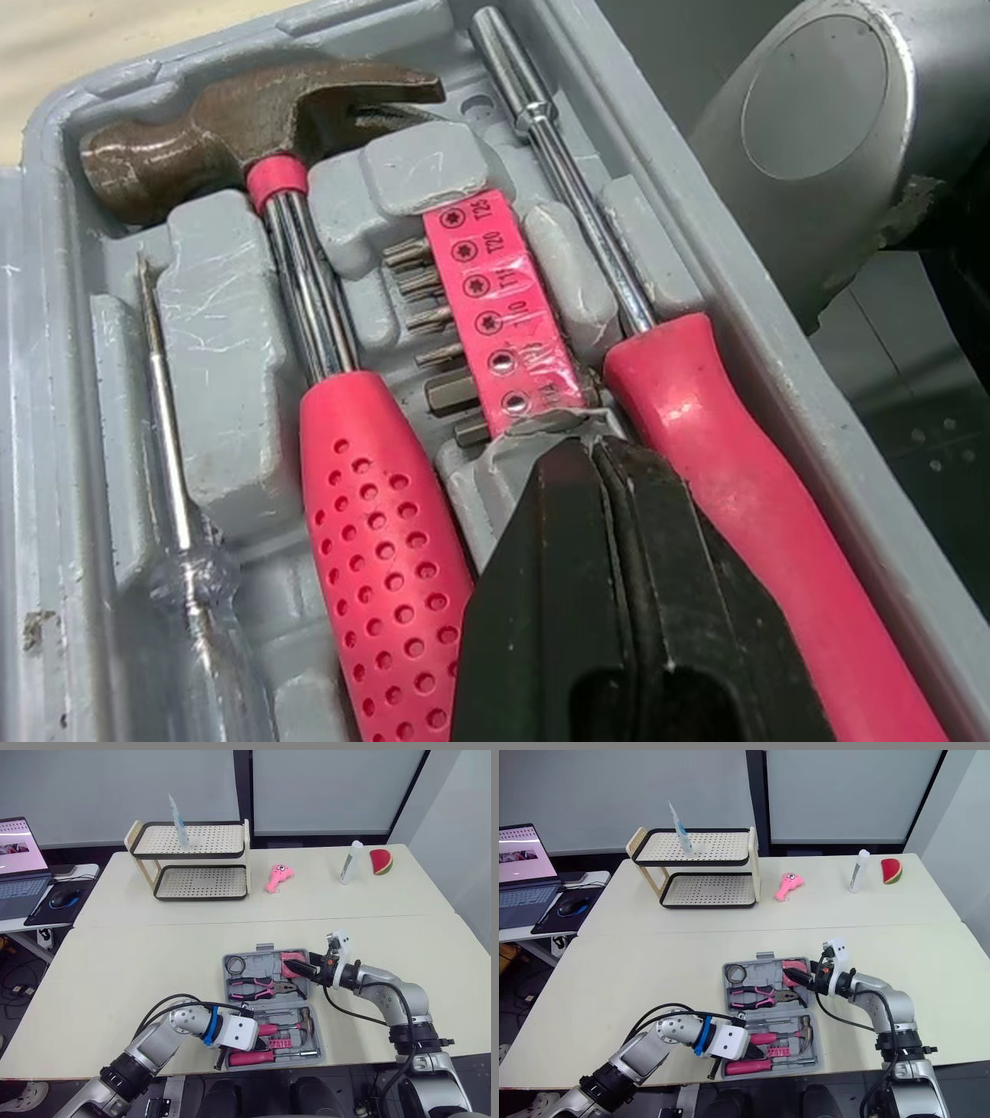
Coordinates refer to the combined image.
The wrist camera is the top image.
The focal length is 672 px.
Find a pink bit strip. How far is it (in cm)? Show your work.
Position in the image: (493, 306)
Endpoints: (457, 325), (543, 294)
Apparent size = √((543 - 457)² + (325 - 294)²) = 91 px
Real size ≈ 1.4 cm
Depth = focal length × real size / apparent size = 672 × 1.4 / 91 = 10.3 cm
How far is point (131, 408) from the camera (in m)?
0.104
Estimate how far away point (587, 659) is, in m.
0.058
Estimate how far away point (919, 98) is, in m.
0.206
